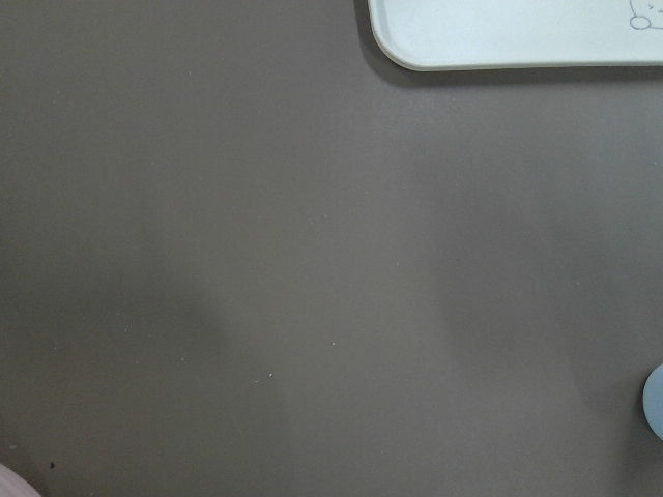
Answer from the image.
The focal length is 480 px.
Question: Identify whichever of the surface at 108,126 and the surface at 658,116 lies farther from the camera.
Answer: The surface at 658,116

